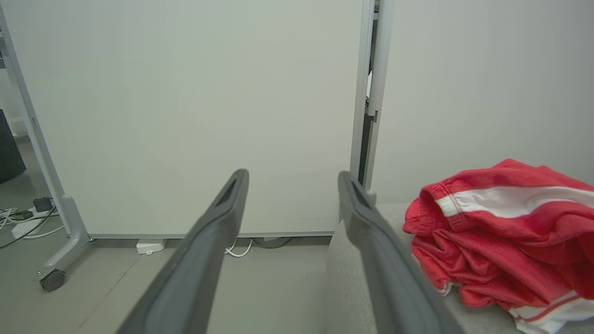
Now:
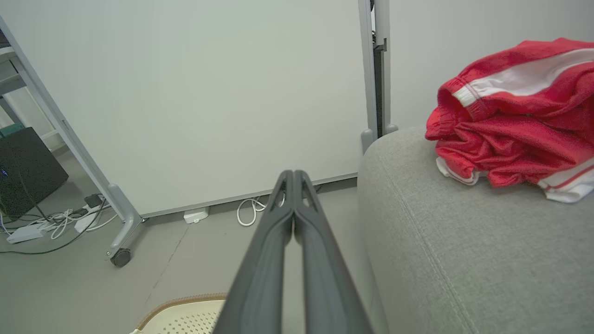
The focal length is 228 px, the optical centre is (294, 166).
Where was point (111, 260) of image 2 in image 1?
[40, 281]
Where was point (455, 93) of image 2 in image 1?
[438, 201]
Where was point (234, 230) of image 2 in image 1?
hidden
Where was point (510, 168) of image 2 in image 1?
[483, 290]
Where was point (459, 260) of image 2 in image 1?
out of view
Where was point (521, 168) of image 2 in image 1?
[494, 292]
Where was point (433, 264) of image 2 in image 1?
out of view
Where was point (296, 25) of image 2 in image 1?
[296, 81]
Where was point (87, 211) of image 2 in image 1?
[32, 215]
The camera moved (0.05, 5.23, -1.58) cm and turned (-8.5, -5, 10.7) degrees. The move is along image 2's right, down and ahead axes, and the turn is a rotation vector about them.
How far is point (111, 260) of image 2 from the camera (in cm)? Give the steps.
In image 1: (40, 281)
Lens distortion: too large to triangulate
Estimated depth ≈ 78.6 cm
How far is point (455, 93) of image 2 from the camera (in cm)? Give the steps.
In image 1: (438, 201)
Lens distortion: small
Corrected for the turn = (438, 201) rotated by (8.5, 5, -10.7) degrees = (468, 137)
Disparity in y = 137 - 93 = 44 px
Pixels from centre = 137 - 166 = -29 px
Depth = (focal length × move down - pixels from centre × move ahead) / disparity = (228 × 5.23 - (-29) × (-1.58)) / 44 = (1192.44 - 45.82) / 44 = 1146.62 / 44 = 26.1 cm
